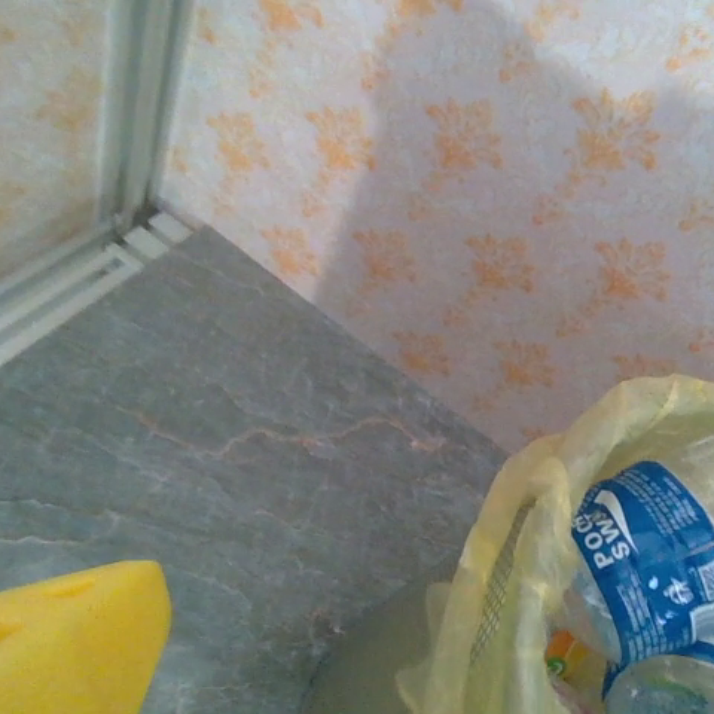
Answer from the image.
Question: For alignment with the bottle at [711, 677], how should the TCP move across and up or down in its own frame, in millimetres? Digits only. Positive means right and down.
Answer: [94, 123]

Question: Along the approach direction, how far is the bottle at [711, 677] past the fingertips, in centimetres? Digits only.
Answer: 7.0

